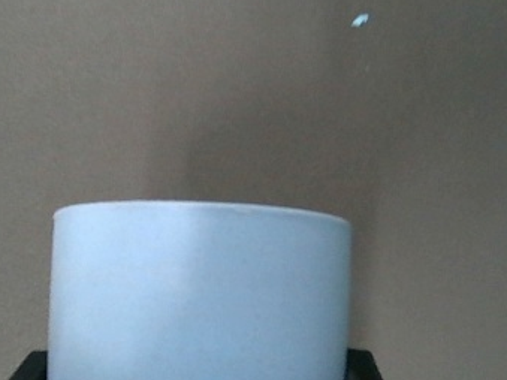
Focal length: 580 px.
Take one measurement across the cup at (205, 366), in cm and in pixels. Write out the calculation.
Actual span ≈ 6.8 cm
Edges: (48, 366), (344, 366)
Span in pixels = 344 − 48 = 296 px
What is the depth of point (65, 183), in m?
0.24
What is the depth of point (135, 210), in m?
0.12
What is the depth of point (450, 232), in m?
0.25
